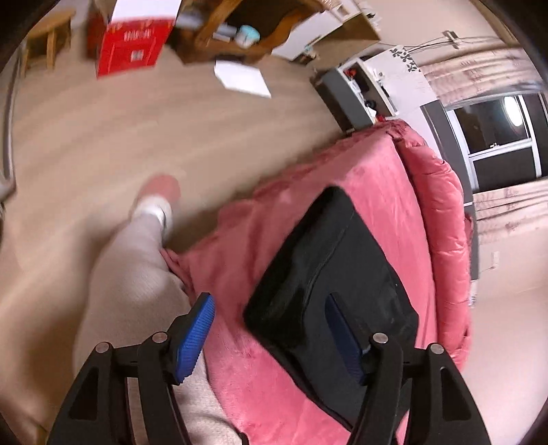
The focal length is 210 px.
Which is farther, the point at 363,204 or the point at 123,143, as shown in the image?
the point at 123,143

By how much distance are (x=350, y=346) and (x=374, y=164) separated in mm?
430

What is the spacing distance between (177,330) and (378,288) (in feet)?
0.787

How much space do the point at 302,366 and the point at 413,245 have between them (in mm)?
484

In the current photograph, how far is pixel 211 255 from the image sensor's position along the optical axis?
209 mm

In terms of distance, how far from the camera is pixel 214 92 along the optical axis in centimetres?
70.6

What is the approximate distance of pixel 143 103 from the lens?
0.506m

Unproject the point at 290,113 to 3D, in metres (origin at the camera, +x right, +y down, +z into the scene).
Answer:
(0.114, -0.691, 1.002)

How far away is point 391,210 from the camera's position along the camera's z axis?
1.258 feet

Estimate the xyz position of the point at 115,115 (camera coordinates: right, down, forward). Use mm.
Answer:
(-482, -388, 443)

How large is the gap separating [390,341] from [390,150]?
25.82 inches

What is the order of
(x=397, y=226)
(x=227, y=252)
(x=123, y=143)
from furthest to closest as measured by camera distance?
(x=123, y=143) > (x=397, y=226) > (x=227, y=252)

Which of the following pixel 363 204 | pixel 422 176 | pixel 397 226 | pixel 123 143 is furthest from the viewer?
pixel 422 176

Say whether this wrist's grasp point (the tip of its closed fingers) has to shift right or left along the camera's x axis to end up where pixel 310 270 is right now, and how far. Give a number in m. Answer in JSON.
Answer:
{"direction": "right", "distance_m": 0.032}

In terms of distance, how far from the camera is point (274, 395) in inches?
5.16

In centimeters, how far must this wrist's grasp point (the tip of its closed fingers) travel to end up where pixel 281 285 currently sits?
1.4

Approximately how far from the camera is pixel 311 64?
1.392 metres

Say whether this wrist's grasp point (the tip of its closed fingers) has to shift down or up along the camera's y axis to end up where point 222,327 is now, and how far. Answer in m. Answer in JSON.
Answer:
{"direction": "down", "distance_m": 0.029}

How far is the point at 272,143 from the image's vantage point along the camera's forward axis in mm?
858

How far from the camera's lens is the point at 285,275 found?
14.7 cm

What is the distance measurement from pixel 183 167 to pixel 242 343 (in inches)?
23.38

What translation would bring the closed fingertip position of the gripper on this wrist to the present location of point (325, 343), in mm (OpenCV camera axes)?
(45, 48, 19)

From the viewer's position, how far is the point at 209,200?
63.1 centimetres

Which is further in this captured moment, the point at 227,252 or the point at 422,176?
the point at 422,176

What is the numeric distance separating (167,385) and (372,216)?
337 millimetres

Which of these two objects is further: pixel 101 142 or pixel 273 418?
pixel 101 142

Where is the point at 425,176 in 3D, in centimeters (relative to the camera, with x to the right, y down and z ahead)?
(53.7, -21.6, 55.9)
